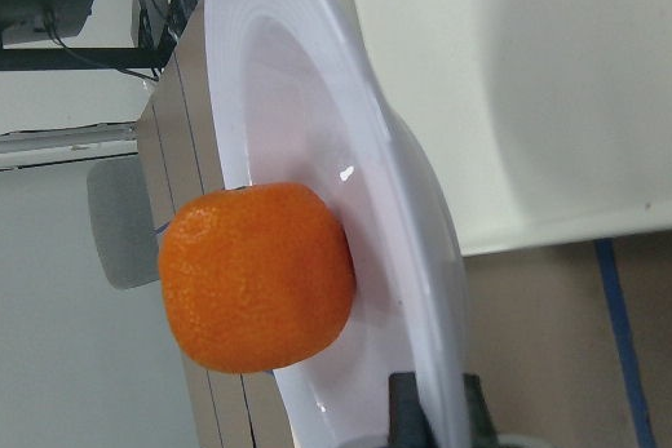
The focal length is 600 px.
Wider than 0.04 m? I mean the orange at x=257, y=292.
yes

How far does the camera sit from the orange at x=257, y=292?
approx. 19.0 cm

